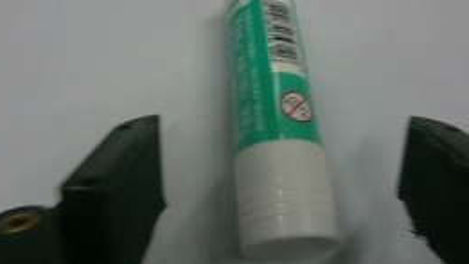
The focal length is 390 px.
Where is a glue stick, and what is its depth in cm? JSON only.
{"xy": [286, 211], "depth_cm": 9.4}
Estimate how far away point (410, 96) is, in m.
0.140
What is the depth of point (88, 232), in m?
0.068
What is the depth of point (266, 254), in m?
0.101
